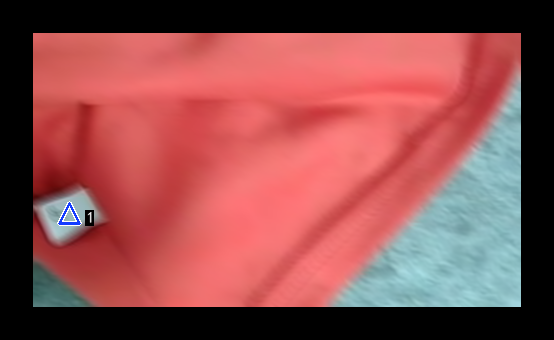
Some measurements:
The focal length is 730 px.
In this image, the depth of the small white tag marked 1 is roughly 19.4cm.
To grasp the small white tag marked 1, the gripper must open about 1.5cm.
